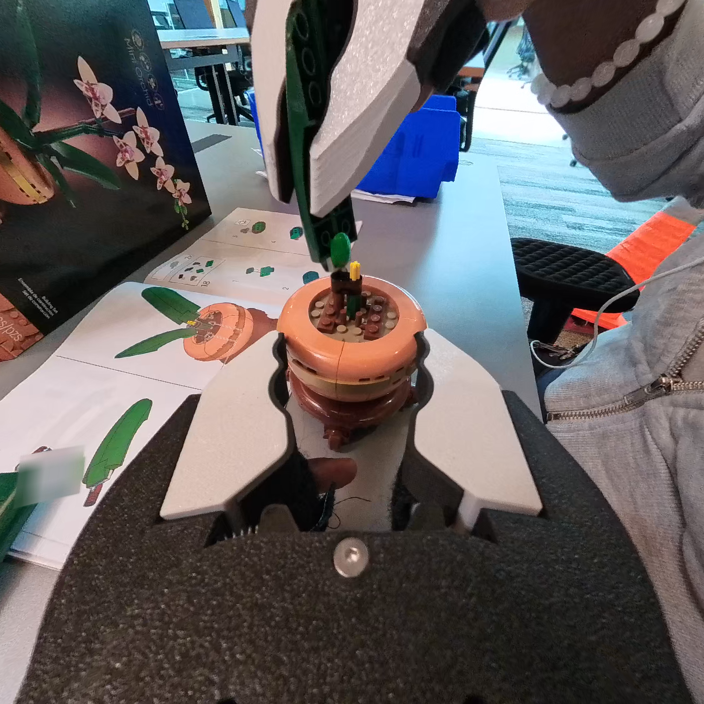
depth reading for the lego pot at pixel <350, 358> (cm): 13.3
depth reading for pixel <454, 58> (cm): 10.5
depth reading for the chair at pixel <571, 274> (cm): 39.8
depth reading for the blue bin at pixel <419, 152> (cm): 39.3
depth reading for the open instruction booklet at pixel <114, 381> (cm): 20.4
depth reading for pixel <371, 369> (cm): 13.4
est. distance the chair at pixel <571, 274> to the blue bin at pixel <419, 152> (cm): 26.1
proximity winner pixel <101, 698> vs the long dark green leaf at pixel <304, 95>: pixel <101, 698>
